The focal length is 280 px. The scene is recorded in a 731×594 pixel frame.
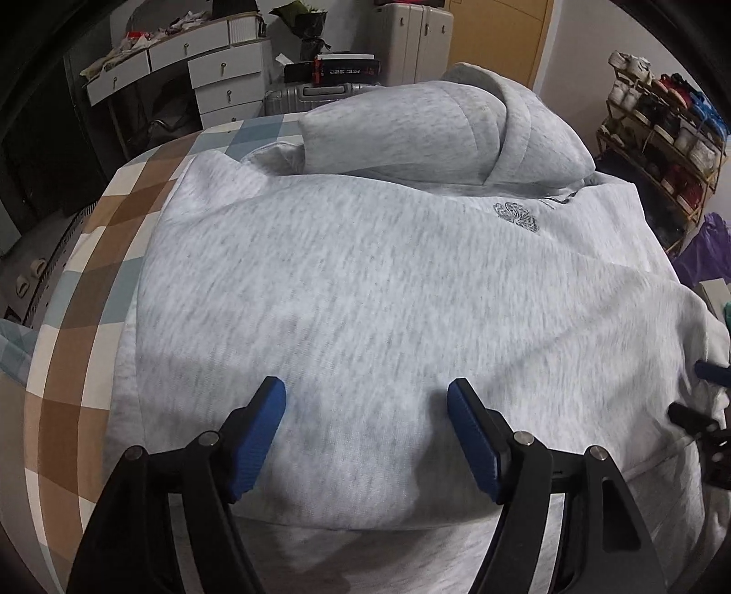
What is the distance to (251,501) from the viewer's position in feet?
0.300

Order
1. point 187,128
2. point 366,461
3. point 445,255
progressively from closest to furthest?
point 366,461 < point 445,255 < point 187,128

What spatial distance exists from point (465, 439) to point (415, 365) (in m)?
0.041

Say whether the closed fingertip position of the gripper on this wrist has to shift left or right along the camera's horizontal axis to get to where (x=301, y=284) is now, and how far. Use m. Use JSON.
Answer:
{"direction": "left", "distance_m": 0.029}

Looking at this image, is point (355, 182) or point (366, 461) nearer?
point (366, 461)

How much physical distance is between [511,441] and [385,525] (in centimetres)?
6.0

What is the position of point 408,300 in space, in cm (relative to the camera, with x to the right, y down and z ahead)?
(2.1, -0.6, 13.6)

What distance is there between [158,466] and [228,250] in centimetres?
11.1

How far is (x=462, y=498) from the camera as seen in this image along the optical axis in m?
0.093

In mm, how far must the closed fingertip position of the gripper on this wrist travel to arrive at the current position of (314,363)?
28

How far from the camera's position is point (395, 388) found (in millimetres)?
115

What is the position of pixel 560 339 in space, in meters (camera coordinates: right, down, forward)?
(0.109, 0.015, 0.130)

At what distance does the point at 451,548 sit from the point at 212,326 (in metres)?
0.154

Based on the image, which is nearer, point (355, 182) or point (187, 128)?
point (355, 182)

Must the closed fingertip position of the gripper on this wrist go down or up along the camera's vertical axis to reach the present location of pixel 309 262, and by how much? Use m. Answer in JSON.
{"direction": "up", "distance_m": 0.059}

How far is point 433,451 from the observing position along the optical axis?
104 mm

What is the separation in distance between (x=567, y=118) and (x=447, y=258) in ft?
7.033

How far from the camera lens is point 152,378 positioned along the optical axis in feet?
0.353

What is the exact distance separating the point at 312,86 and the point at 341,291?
1.156 meters

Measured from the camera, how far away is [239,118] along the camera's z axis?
1.024 metres

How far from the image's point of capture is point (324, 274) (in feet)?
0.443

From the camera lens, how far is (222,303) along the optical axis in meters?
0.124

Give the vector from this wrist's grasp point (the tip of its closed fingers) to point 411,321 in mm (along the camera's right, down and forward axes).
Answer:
(22, -30, 1)

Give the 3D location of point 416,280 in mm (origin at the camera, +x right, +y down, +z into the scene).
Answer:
(27, -16, 141)

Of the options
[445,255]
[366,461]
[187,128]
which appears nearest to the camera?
[366,461]

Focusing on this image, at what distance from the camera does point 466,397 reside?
0.099 metres
